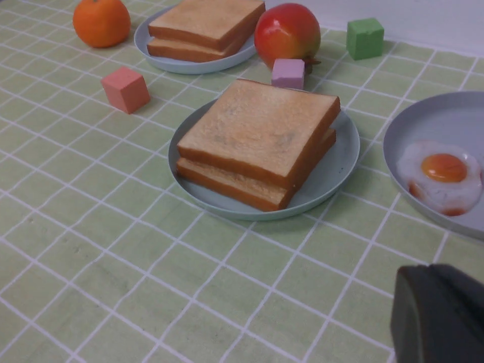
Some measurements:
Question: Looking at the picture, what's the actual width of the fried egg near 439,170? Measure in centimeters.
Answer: Roughly 8 cm

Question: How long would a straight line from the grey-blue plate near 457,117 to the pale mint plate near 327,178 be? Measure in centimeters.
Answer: Roughly 16 cm

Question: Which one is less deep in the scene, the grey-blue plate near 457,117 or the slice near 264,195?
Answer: The slice

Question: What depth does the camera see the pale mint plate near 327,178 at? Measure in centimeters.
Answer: Roughly 43 cm

